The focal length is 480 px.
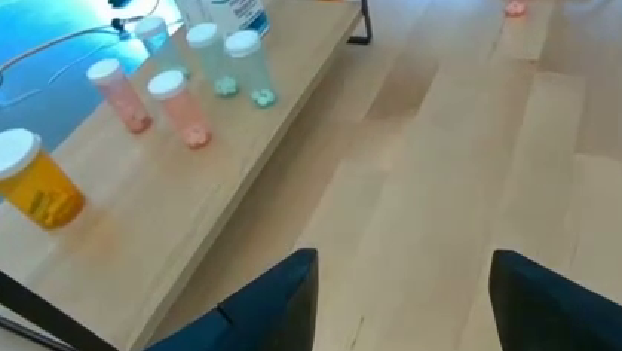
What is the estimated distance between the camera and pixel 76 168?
428 mm

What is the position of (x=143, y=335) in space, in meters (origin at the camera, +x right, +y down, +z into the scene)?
(-0.104, 0.100, 0.308)

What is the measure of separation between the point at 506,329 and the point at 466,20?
500mm

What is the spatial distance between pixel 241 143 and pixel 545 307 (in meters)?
0.34

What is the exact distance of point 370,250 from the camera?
14.04 inches

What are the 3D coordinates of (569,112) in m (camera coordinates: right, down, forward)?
(0.226, -0.056, 0.401)

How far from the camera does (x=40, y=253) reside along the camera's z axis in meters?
0.37

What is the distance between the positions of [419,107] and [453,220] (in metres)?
0.13

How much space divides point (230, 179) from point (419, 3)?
1.121 ft

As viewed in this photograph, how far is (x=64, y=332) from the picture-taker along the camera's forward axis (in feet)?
0.83

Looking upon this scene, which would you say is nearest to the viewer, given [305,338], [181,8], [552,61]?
[305,338]

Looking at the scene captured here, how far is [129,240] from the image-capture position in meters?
0.36

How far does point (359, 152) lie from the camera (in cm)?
42.6

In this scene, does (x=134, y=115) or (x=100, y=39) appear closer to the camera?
(x=134, y=115)

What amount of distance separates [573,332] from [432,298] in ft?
0.86

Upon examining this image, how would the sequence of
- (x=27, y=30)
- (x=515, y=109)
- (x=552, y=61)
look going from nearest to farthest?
(x=515, y=109), (x=552, y=61), (x=27, y=30)

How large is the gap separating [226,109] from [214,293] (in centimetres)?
16.3

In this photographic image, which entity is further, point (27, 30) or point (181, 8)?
point (27, 30)

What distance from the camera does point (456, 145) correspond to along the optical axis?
406 mm

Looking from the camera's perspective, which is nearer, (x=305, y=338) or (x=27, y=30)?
(x=305, y=338)

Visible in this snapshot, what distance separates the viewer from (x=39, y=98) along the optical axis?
2.27 m

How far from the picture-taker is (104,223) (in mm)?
378

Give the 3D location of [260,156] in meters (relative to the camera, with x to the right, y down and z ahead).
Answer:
(-0.039, -0.014, 0.389)
